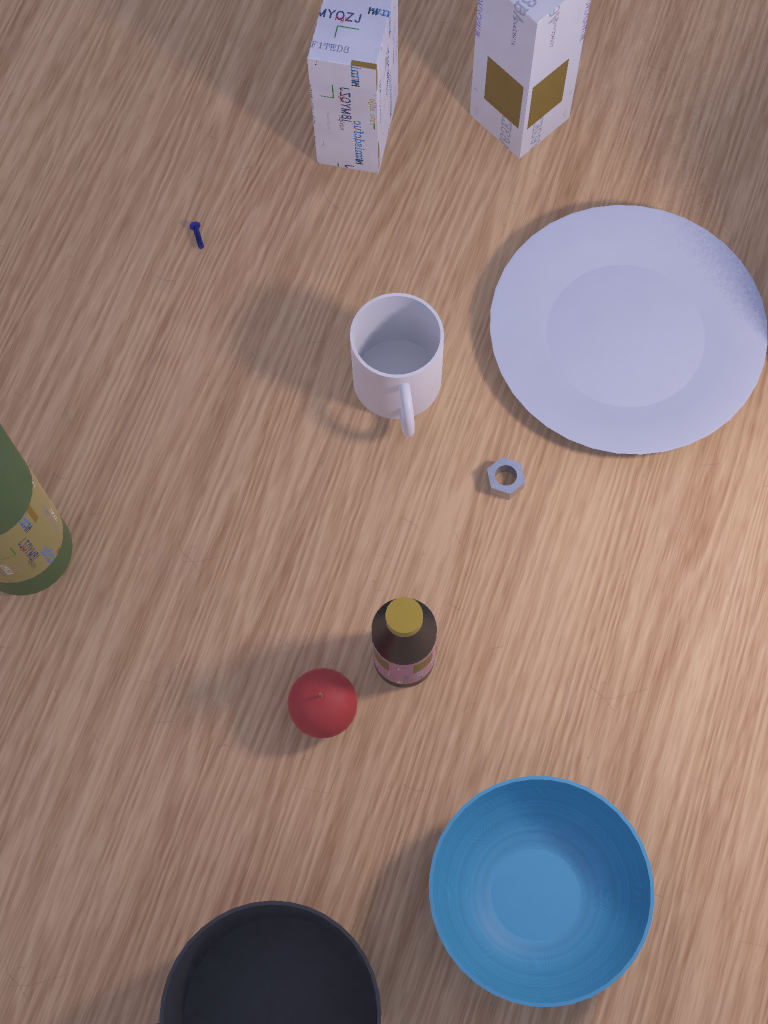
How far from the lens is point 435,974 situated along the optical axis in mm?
1229

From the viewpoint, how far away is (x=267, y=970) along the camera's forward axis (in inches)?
48.34

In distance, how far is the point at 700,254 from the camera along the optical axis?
1435 millimetres

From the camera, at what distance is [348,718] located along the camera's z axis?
126.2 centimetres

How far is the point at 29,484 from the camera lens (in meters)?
1.202

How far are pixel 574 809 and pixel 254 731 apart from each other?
0.937 ft

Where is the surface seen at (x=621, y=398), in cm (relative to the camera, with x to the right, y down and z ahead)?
(22.5, -10.7, 139.8)

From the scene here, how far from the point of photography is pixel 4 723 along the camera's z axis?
1.304 m

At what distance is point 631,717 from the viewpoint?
4.264 ft

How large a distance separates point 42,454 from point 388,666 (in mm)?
399

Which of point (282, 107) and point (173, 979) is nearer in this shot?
point (173, 979)

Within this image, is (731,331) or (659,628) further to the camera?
(731,331)

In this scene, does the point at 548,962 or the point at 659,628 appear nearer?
the point at 548,962

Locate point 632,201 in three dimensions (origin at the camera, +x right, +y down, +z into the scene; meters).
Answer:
(0.248, -0.310, 1.474)

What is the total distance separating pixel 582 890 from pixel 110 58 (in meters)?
0.957

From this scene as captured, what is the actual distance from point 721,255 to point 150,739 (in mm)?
707

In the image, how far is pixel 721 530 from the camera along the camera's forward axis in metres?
1.357
